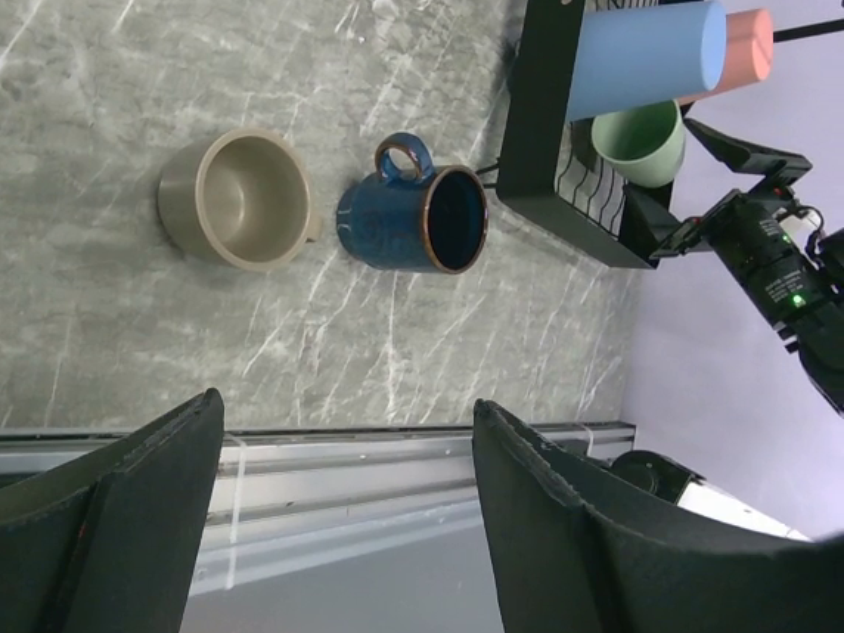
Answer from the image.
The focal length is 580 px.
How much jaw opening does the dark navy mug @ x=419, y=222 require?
Just about 8.5cm.
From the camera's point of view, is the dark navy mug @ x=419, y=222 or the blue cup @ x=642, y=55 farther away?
The blue cup is further away.
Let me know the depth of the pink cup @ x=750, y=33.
50.1cm, roughly.
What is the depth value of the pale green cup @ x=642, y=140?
Estimated at 56.0cm.
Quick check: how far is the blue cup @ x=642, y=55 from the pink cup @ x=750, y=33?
It comes to 17.0cm.
